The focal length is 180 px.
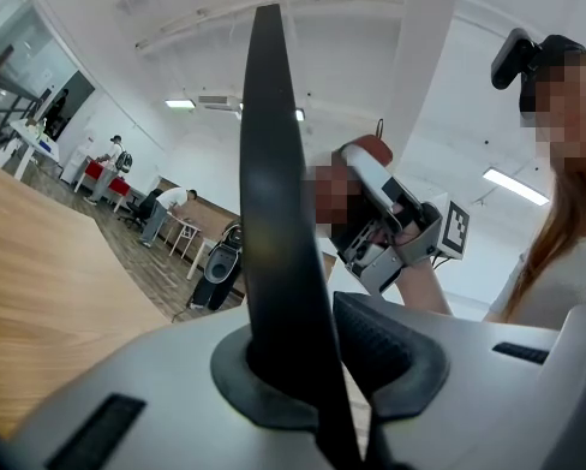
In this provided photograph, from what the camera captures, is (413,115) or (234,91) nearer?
(413,115)

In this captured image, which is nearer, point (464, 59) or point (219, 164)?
point (464, 59)

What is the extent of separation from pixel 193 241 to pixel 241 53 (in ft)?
13.95

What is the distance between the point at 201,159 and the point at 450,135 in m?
6.12

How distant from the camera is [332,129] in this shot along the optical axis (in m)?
3.11

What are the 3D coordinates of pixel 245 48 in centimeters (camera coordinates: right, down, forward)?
(-96.9, -309.3, 214.5)

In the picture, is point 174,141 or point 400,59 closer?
point 400,59

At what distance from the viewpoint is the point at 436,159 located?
8.066 feet

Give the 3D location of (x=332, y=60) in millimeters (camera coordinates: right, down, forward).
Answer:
(469, -2476, 1841)

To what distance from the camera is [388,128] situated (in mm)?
1111

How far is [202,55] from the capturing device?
2.57 metres

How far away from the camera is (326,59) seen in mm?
1857

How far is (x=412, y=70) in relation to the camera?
24.89 inches

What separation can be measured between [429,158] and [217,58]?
4591 mm

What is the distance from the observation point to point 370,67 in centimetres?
169.1

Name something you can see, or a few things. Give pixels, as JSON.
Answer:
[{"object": "dark upright strip", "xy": [277, 224]}]

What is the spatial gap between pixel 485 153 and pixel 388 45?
2346 millimetres

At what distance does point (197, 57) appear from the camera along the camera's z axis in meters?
2.64
